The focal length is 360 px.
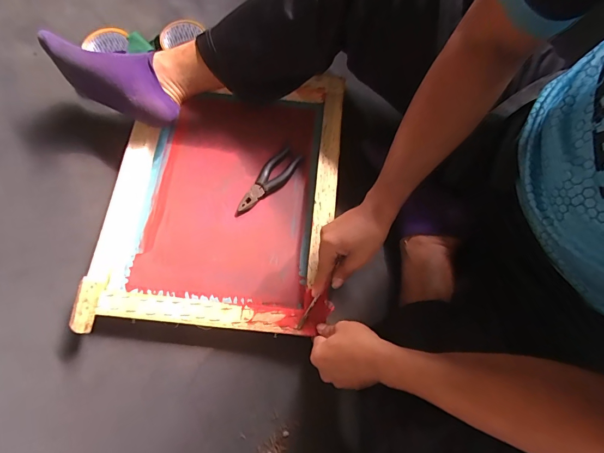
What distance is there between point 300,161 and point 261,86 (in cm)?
15.0

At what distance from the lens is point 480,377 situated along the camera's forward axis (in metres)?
0.371

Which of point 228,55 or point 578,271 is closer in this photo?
point 578,271

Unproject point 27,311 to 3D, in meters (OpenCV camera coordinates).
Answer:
(-0.457, 0.141, 0.602)

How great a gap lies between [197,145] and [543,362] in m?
0.599

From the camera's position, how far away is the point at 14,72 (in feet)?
2.334

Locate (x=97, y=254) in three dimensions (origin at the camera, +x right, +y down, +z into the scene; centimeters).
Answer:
(-32.6, 4.5, 57.8)

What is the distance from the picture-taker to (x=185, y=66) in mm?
593

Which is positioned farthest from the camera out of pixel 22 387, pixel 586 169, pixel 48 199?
pixel 48 199

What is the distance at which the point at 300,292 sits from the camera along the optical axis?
596 mm

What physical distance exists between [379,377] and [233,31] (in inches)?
21.74

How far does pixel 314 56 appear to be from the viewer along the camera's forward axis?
615 millimetres

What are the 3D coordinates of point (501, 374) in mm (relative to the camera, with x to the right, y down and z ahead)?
(202, 150, 366)

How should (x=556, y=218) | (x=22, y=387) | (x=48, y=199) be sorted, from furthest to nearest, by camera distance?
(x=48, y=199) > (x=22, y=387) > (x=556, y=218)

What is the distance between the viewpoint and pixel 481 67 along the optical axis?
396 mm

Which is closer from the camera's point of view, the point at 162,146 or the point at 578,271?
the point at 578,271

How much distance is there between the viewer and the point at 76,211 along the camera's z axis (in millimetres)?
652

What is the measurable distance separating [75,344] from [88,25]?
0.666 metres

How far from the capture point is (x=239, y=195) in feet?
2.102

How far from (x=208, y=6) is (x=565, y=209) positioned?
2.654 feet

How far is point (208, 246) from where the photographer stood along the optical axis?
61.1 centimetres

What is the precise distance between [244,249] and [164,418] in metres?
0.276

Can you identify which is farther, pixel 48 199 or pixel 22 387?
pixel 48 199
